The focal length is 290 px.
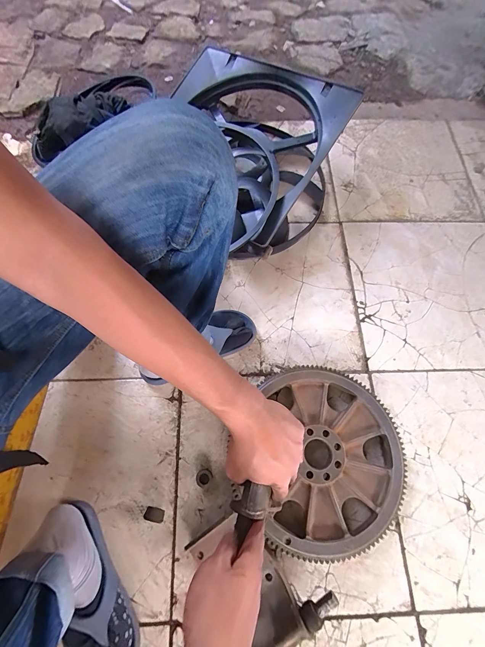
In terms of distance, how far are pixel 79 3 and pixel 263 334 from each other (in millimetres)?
1409

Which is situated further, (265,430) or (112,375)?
(112,375)

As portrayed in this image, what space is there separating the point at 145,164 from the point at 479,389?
74.7cm

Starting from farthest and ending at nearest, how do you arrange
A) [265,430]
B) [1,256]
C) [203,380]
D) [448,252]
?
1. [448,252]
2. [265,430]
3. [203,380]
4. [1,256]

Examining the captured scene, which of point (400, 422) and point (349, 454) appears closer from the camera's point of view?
point (349, 454)

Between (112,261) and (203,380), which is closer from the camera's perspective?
(112,261)

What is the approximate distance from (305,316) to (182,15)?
1.18 metres

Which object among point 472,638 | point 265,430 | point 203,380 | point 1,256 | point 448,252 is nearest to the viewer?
point 1,256

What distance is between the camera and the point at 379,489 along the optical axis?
51.0 cm

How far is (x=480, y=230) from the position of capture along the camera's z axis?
75.8cm

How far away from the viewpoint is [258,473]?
1.059 feet

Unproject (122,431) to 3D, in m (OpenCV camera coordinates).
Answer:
(-0.241, 0.216, 0.580)

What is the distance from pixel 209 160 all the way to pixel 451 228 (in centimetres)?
78.7

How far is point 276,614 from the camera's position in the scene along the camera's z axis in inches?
18.21

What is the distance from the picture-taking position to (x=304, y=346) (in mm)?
654

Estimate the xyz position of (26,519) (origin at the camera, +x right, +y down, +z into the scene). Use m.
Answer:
(-0.392, 0.356, 0.526)

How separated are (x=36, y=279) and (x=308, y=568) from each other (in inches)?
23.76

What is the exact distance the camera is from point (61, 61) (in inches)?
37.58

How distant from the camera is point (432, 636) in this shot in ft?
1.53

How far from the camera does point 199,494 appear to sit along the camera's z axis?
541 millimetres

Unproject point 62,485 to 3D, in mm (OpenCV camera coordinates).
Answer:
(-339, 305, 545)

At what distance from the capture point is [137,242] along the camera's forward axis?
262 millimetres

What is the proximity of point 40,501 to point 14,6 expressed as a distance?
5.291 ft
